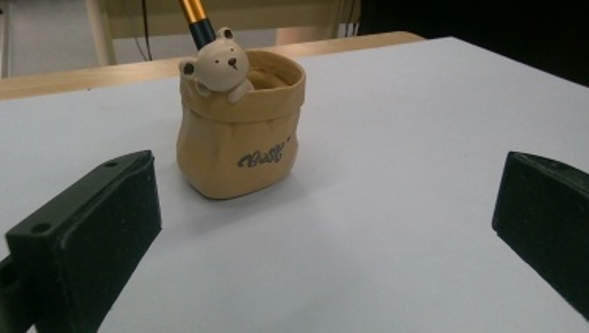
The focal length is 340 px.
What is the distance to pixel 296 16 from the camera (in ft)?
5.798

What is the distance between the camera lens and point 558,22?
0.843 metres

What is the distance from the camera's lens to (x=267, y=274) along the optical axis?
0.186m

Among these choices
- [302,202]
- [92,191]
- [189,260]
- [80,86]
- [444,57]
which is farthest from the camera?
[444,57]

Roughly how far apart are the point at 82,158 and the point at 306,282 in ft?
0.598

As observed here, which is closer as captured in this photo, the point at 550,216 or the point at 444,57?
the point at 550,216

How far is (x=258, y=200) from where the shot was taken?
0.229 meters

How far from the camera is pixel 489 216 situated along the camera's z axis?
24.5 centimetres

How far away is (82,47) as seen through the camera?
212.4 cm

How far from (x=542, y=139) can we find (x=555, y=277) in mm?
338

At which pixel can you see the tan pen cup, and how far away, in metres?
(238, 130), 0.193 metres

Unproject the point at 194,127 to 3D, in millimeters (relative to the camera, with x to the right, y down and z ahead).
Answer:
(-59, -23, 200)

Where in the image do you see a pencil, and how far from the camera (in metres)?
(189, 2), 0.212 metres

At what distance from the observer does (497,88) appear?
44.5 cm

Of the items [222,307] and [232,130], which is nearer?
[222,307]

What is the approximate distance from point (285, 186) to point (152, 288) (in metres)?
0.108

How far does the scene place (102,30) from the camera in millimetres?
1368

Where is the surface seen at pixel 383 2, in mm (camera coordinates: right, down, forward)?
(380, -701, 1429)

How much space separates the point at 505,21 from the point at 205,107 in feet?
3.581

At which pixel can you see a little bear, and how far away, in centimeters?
(217, 66), 16.4 centimeters
